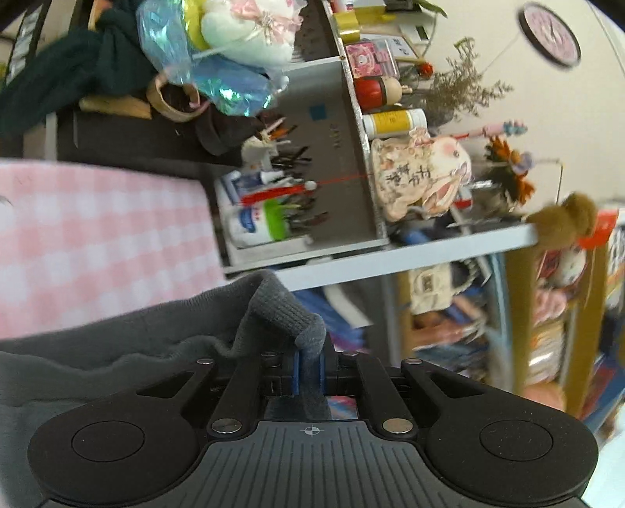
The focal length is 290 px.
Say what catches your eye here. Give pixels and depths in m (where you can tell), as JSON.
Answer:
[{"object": "grey knitted garment", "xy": [164, 332]}, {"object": "pink checked tablecloth", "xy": [97, 233], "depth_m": 0.230}]

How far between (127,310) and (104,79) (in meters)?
0.236

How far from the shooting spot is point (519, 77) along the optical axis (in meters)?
0.548

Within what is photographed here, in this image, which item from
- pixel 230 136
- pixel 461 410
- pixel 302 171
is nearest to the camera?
pixel 461 410

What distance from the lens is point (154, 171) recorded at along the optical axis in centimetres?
33.1

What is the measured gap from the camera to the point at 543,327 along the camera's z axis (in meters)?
0.534

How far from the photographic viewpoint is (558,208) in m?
0.416

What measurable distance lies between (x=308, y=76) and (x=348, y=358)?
24.87 inches

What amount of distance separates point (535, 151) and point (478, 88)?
0.243 m

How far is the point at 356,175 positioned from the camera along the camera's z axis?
2.481 ft

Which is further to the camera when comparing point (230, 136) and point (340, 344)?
point (340, 344)

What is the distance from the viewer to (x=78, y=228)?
0.668 feet

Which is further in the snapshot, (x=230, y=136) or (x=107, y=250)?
(x=230, y=136)

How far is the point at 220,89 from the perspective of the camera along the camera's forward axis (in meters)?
0.286

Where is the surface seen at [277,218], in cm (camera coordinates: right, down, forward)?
(-7.4, -10.7, 60.2)

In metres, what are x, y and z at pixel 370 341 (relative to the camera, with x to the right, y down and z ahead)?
(0.128, 0.162, 0.638)

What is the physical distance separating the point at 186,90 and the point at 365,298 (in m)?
0.511

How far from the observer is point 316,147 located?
749mm
